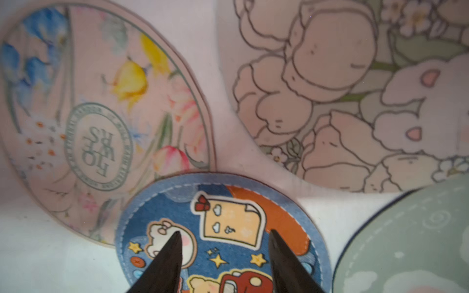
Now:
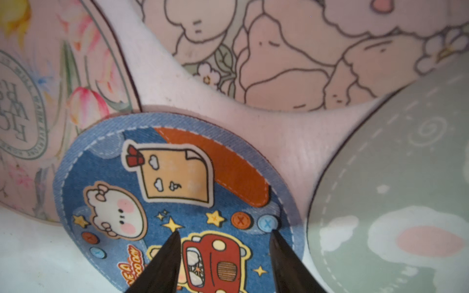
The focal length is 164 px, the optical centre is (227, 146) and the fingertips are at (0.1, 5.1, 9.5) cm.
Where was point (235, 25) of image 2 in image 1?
[307, 128]
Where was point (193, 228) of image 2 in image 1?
[236, 264]
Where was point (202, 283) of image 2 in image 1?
out of view
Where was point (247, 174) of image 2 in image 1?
[293, 229]
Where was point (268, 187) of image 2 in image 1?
[308, 241]
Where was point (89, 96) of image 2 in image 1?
[175, 153]
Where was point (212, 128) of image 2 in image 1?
[273, 192]
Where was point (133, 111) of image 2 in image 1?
[210, 170]
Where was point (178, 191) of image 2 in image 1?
[231, 234]
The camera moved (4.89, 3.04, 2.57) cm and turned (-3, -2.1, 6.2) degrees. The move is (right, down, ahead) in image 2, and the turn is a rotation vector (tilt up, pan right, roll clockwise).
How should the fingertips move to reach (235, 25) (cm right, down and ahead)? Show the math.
Match in image 1: (307, 128)
Lens distortion: small, but non-square pixels can throw off triangulation
Depth by eye ≈ 7.6 cm
Right of the camera ≈ 0.4 cm
Down from the camera ≈ -5.2 cm
From the fingertips = (right, down, depth) − fingertips = (0.4, -5.2, 7.6) − (0.1, 5.1, 9.5) = (0.3, -10.3, -1.9) cm
Between the fingers? no
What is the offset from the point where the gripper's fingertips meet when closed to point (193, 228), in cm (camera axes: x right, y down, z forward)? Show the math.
Match in image 1: (236, 264)
Lens distortion: small
Without the rotation = (236, 264) rotated by (3, 2.1, -6.2) degrees = (253, 250)
Parallax in x = 253 − 193 = 60 px
Pixels from centre = 253 − 227 = 26 px
Depth = (focal length × move right − pixels from centre × move ahead) ÷ parallax = (164 × 4.89 − 26 × 2.57) ÷ 60 = (801.96 − 66.82) ÷ 60 = 735.14 ÷ 60 = 12.3 cm
Right of the camera ≈ -2.5 cm
Down from the camera ≈ 5.7 cm
From the fingertips = (right, down, depth) − fingertips = (-2.5, 5.7, 12.3) − (0.1, 5.1, 9.5) = (-2.6, 0.6, 2.8) cm
Between the fingers? no
